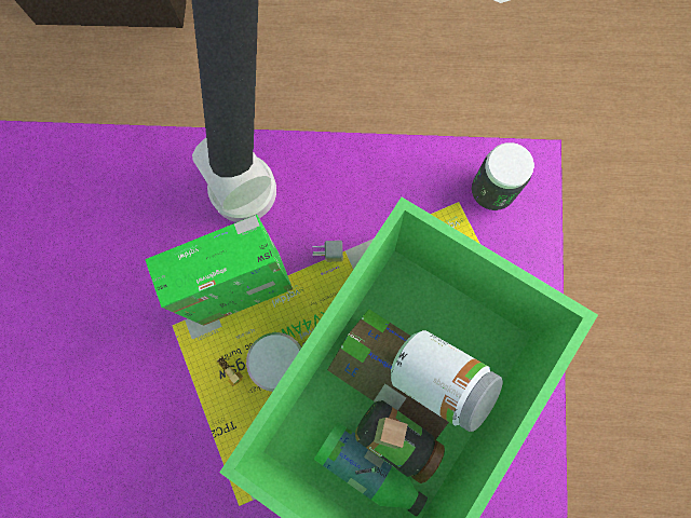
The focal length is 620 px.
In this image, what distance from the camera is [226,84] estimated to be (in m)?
0.64

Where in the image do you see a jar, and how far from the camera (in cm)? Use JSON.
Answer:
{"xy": [502, 176], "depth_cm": 86.4}

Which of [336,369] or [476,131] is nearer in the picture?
[336,369]

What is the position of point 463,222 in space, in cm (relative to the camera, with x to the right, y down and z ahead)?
(18.2, -5.6, 96.8)

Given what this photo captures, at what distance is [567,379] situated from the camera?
1842 millimetres

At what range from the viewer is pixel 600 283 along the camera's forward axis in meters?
1.90

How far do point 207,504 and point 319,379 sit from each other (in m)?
0.24

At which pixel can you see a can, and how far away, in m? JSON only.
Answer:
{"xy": [271, 358], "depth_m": 0.895}

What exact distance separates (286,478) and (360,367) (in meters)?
0.18

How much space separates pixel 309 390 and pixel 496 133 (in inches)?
53.27

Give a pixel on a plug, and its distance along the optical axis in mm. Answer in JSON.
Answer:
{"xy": [332, 250], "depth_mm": 927}

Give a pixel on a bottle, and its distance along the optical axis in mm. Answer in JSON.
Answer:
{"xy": [370, 484], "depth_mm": 831}

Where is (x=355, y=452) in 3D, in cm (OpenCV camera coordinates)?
(1.4, 26.1, 84.0)

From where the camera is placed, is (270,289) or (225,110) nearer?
(225,110)

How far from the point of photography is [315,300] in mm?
947

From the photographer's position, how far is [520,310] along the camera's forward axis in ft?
2.75

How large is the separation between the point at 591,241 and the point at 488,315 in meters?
1.14

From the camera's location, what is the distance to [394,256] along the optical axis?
0.96m

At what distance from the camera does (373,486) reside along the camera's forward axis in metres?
0.83

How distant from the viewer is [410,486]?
845 millimetres

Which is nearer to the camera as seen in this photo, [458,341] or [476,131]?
[458,341]
